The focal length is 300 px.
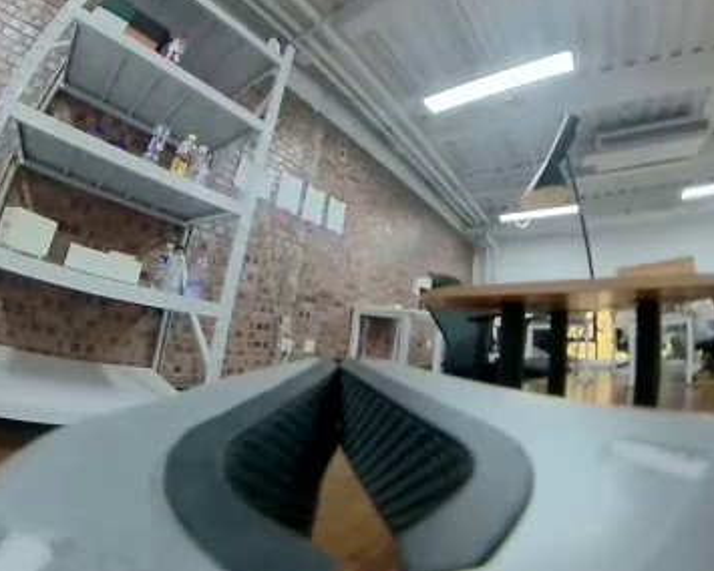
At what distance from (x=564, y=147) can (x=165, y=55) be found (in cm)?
140.2

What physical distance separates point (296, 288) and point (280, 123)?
117.7cm

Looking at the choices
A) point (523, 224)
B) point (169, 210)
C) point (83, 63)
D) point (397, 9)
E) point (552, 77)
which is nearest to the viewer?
point (83, 63)

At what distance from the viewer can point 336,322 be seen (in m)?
2.414

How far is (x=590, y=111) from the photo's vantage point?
2487 millimetres

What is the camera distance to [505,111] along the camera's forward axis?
2.593m

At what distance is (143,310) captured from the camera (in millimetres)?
1261

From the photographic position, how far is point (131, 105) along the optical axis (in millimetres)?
1000

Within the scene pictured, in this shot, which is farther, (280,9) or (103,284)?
(280,9)

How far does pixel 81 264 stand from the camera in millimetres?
717

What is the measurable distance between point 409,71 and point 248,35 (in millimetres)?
1831

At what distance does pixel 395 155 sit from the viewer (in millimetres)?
3200

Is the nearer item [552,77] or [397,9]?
[397,9]

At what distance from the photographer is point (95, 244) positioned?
3.513ft

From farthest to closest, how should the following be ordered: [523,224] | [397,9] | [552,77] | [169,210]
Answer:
[523,224] > [552,77] > [397,9] > [169,210]

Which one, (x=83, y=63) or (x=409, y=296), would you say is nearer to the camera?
(x=83, y=63)

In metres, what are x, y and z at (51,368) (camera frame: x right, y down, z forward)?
(-1.098, 0.385, 0.821)

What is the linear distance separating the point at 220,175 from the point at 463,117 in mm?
2588

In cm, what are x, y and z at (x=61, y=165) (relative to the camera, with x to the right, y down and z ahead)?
(-118.6, -41.8, 81.7)

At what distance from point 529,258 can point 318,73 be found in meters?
4.175

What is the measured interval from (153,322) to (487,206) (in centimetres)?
462.1

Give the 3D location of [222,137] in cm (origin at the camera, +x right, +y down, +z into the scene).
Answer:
(-65.5, -70.6, 126.0)

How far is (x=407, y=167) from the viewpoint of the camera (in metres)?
3.431
